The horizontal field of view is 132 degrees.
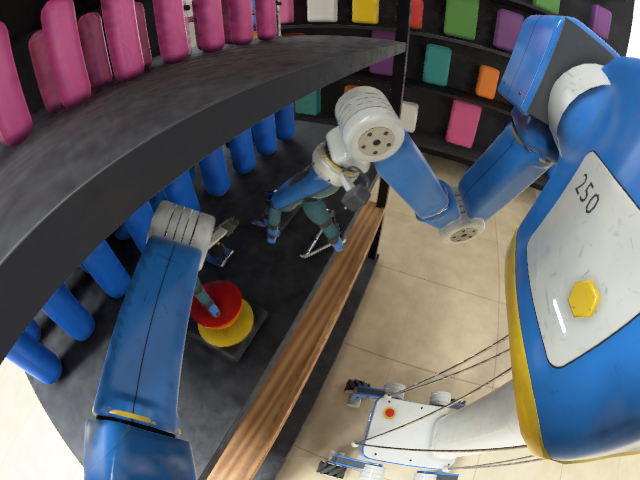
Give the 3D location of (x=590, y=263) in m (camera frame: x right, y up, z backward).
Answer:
(0.204, -0.018, -0.137)

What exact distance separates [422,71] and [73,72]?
2.791 meters

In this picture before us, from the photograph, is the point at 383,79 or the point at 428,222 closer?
the point at 428,222

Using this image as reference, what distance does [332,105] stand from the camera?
114.90 inches

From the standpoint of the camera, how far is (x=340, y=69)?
1.290ft

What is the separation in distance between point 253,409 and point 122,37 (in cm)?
104.4

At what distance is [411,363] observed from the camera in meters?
1.298

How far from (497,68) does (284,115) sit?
227.6 centimetres

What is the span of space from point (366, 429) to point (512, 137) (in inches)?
39.01

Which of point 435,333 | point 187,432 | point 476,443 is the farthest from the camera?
point 435,333

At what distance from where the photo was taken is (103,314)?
1.758 ft

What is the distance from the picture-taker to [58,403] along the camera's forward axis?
34.9cm

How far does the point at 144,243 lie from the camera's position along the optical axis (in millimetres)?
609

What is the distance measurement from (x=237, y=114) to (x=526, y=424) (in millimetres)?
379

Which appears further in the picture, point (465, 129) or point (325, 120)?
point (325, 120)

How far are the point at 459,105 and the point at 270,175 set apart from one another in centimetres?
213.1

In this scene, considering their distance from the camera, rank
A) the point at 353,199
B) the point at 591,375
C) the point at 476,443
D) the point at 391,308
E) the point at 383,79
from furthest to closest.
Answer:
the point at 383,79 > the point at 391,308 > the point at 476,443 > the point at 353,199 > the point at 591,375

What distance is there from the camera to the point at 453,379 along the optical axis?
1210mm

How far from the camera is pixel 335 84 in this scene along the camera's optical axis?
2.726 meters

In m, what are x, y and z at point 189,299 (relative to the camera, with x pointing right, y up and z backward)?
(-0.114, -0.052, -0.220)

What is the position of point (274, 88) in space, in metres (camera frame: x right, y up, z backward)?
(-0.048, 0.159, -0.258)

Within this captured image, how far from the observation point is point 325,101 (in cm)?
291.7
